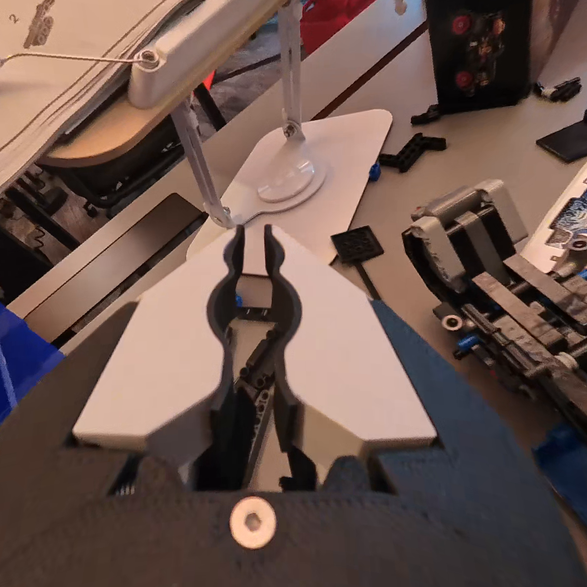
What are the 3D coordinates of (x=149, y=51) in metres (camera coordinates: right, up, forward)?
(-0.078, 0.131, 0.180)

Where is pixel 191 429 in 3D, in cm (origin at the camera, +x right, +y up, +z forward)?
(-1.9, -2.5, 6.8)

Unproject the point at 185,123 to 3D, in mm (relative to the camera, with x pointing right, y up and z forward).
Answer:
(-78, 121, 243)

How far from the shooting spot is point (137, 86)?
7.23 inches

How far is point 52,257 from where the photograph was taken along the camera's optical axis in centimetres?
205.5

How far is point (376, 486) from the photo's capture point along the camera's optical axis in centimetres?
6.4

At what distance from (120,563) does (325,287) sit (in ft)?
0.236

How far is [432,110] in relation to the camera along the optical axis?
0.343 m

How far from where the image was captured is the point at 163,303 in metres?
0.091

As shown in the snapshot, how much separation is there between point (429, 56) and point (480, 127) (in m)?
0.167

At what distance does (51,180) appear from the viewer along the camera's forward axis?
288.1 centimetres

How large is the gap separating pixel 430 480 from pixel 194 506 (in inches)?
1.44

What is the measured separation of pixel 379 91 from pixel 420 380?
42.8 centimetres

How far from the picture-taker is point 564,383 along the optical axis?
0.147 meters

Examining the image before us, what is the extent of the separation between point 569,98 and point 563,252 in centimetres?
15.5

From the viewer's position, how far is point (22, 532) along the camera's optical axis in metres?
0.050

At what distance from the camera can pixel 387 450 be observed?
0.067 metres

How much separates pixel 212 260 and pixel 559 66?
376 mm
